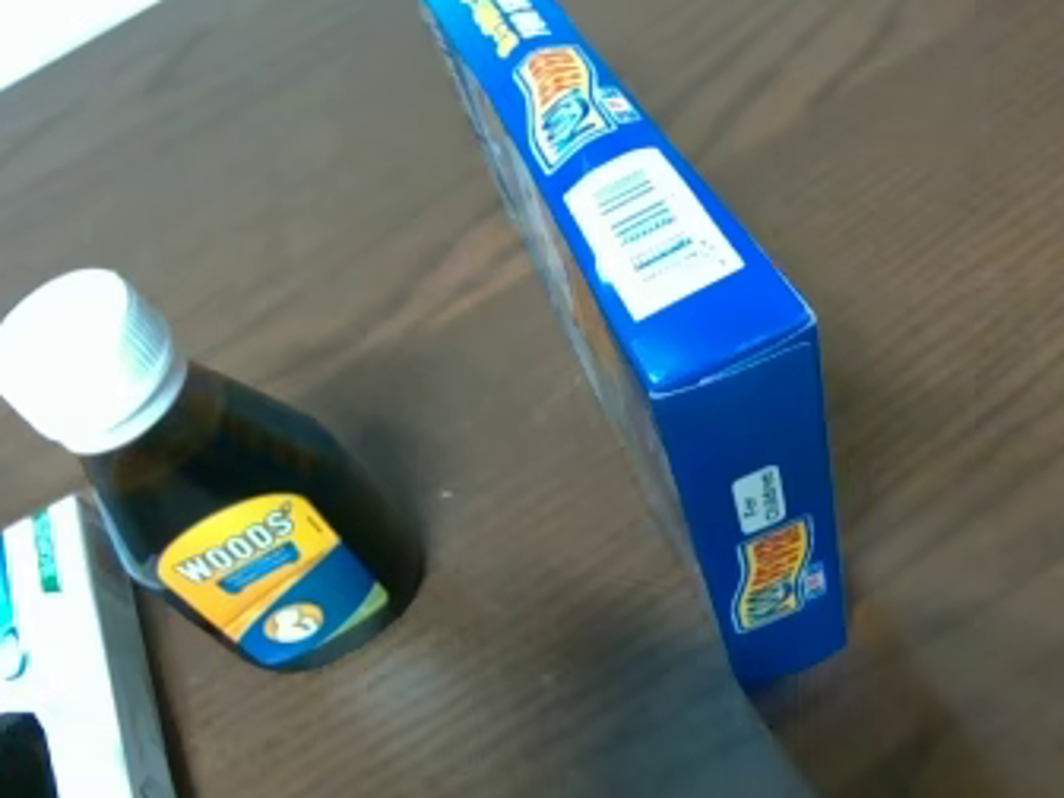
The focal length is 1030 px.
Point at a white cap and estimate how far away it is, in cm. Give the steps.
Pixel: (87, 365)
Edges: (24, 298), (149, 423)
Apparent size = √((149 - 24)² + (423 - 298)²) = 177 px
Physical size ≈ 3.4 cm
Distance from the camera = focal length × physical size / apparent size = 1030 × 3.4 / 177 = 19.8 cm
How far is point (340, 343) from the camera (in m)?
0.330
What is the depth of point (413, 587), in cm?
26.0
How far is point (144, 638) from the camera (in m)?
0.283
